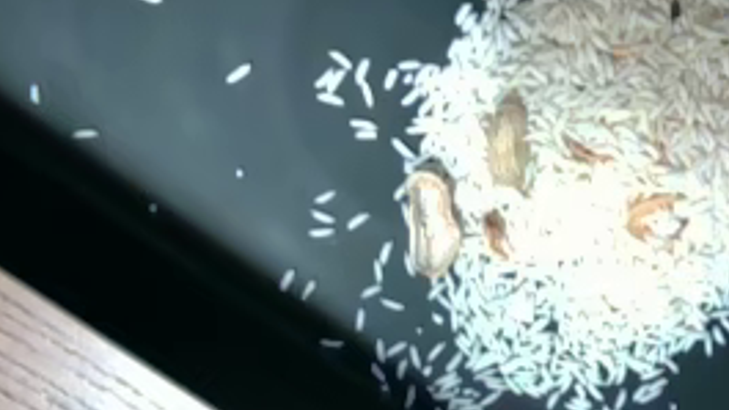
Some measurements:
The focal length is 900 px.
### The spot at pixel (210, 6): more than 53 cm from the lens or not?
No

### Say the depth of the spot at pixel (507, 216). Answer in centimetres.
I'd say 22.8 cm.

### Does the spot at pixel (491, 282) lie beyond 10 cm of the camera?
Yes

